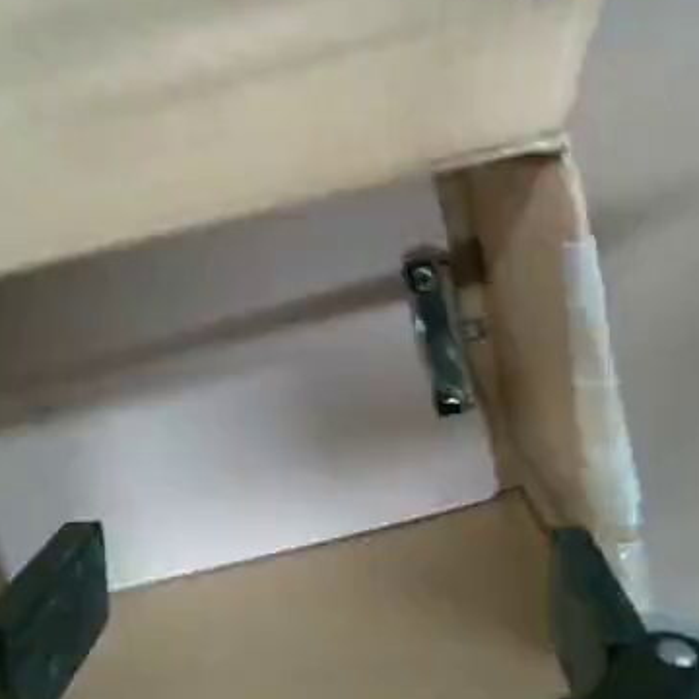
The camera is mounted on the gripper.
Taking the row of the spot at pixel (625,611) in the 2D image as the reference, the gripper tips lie above it.
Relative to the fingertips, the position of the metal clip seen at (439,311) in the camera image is higher.
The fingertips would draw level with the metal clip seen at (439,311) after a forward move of 220 mm.
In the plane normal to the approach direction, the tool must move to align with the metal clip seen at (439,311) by 38 mm right and 13 mm up.
